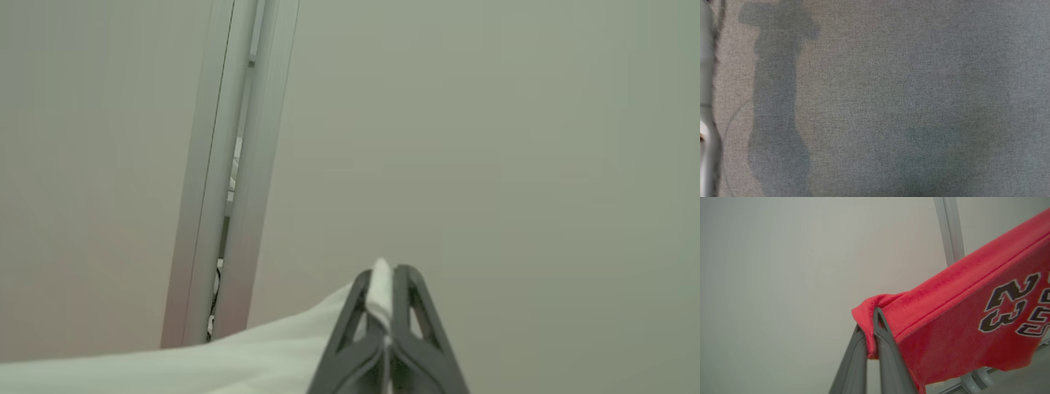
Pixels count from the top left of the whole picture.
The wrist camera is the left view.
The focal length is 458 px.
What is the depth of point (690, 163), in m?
0.370
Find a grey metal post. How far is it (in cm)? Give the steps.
Pixel: (231, 104)
Opposite edges: (195, 102), (280, 116)
Size in the image = √((280 - 195)² + (116 - 102)²) = 86 px
Actual size ≈ 7.6 cm
Distance = focal length × actual size / size in the image = 458 × 7.6 / 86 = 40.5 cm
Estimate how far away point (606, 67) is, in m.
0.369
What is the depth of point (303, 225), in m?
0.384
